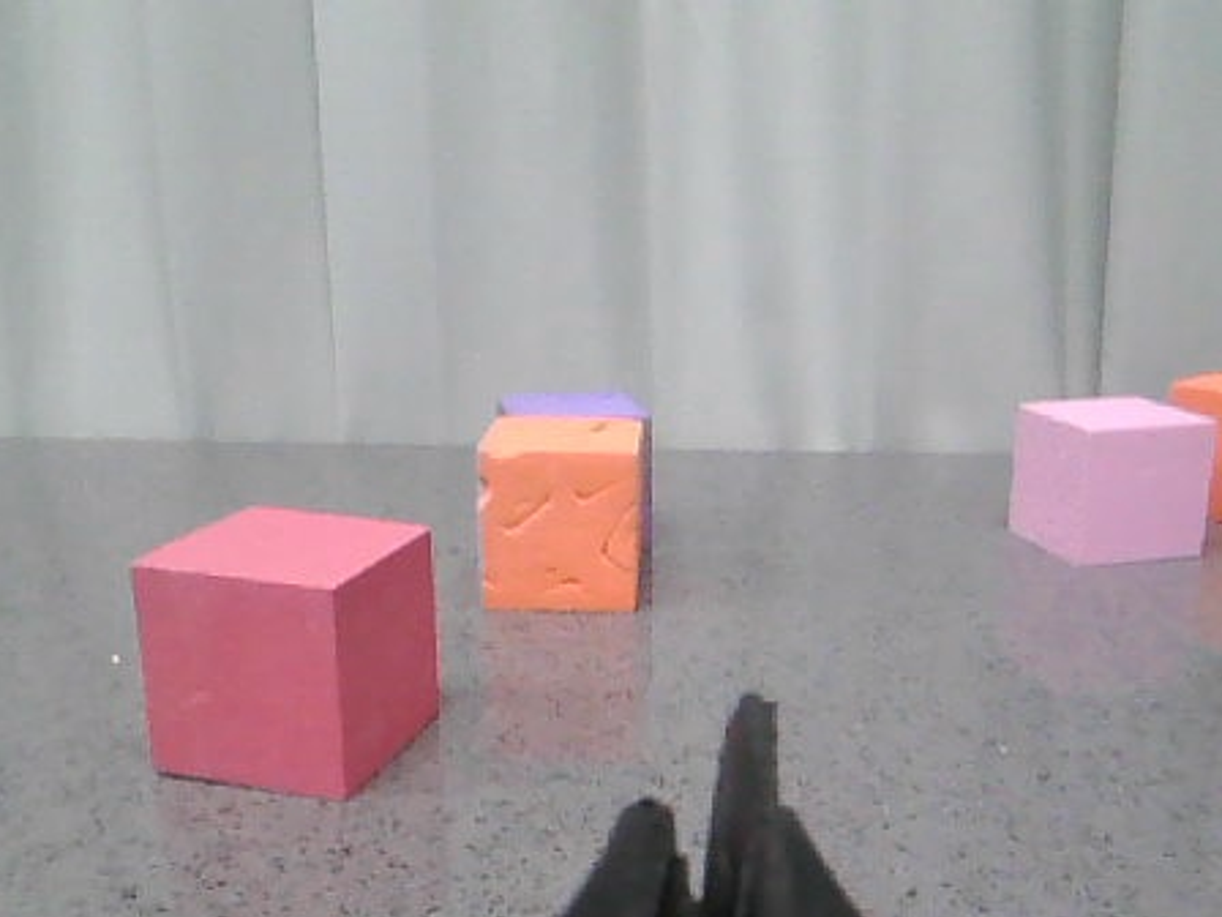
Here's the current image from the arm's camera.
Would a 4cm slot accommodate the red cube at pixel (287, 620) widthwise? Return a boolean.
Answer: false
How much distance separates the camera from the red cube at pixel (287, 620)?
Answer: Maybe 352mm.
